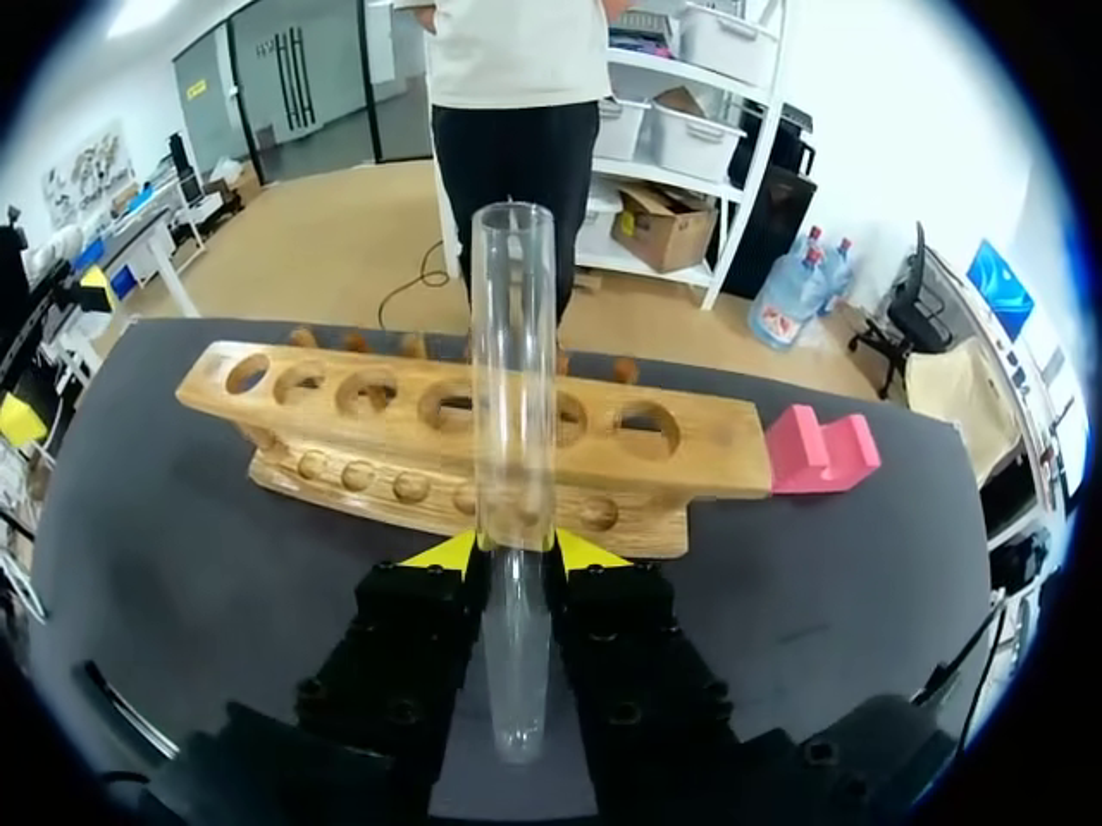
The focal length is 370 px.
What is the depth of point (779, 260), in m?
1.16
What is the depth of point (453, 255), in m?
1.44
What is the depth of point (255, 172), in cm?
226.0
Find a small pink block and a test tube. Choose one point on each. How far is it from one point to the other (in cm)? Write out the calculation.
Small pink block: at (817, 456), depth ≈ 15.4 cm
Test tube: at (513, 233), depth ≈ 9.9 cm
Difference in the image plane ≈ 18.3 cm
Depth difference = 15.4 − 9.9 = 5.5 cm
Straight-line distance = √(difference in the image plane² + depth difference²) = √(18.3² + 5.5²) = 19.1 cm
